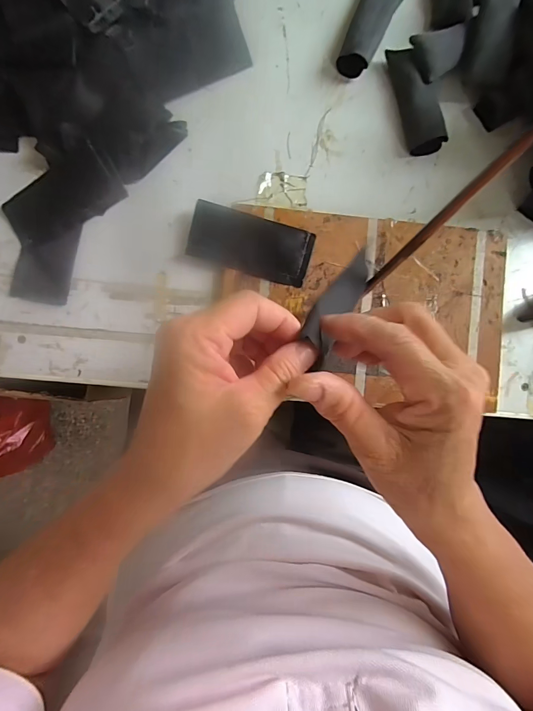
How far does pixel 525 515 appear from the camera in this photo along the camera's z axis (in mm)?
693

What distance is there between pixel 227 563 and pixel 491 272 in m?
0.36

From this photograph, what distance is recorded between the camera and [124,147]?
33.0 cm

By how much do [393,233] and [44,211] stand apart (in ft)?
1.10

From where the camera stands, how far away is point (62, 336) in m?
0.34

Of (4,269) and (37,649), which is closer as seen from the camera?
(37,649)

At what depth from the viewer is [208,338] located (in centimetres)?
15.2

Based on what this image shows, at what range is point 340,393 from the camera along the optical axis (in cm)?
15.9

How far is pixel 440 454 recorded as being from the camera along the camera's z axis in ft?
0.50

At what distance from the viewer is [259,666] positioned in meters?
0.17

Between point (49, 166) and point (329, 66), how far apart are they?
0.971 feet

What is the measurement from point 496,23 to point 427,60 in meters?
0.07

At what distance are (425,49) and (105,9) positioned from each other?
296 mm

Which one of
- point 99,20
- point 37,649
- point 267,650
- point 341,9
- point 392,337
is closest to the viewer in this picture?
point 392,337

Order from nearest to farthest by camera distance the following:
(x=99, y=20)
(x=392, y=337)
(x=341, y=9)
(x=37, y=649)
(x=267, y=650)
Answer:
1. (x=392, y=337)
2. (x=267, y=650)
3. (x=37, y=649)
4. (x=99, y=20)
5. (x=341, y=9)

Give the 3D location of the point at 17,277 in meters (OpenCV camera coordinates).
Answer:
(-0.241, -0.075, 0.342)

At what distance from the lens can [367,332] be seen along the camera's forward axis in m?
0.17

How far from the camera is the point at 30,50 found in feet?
1.05

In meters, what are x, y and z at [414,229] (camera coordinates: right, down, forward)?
(0.142, -0.122, 0.340)

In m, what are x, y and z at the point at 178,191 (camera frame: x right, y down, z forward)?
(-0.086, -0.161, 0.346)

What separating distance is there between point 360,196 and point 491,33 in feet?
0.60

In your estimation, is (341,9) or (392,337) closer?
(392,337)

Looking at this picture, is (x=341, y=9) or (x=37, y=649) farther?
(x=341, y=9)
